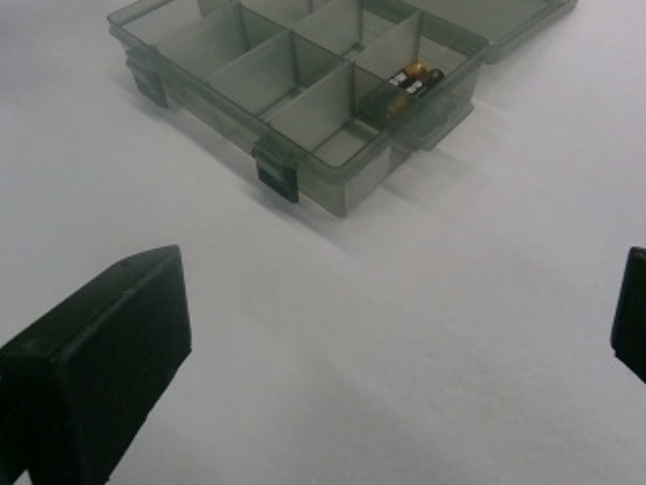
1. Please estimate how far the point at column 93, row 239 lies from the point at column 114, row 77. [millimeters] Reply in plain English.
Somewhere around 137 mm.
2. farther from camera: the point at column 114, row 77 or the point at column 362, row 330? Reply in plain English.
The farther one is the point at column 114, row 77.
3. Give me the range from the camera to the point at column 410, row 75. [millimeters] Reply in plain English.
The point at column 410, row 75 sits about 273 mm away.
4. How far from the camera would you say the point at column 632, row 57 is in millimeters? Reply in plain English.
I'd say 286 mm.
5. which is deeper the point at column 416, row 348 or the point at column 93, row 239
Reply in plain English.
Farther: the point at column 93, row 239
6. What's the depth of the point at column 221, row 237 in this frame in millimeters? Reply in plain English.
Close to 236 mm.
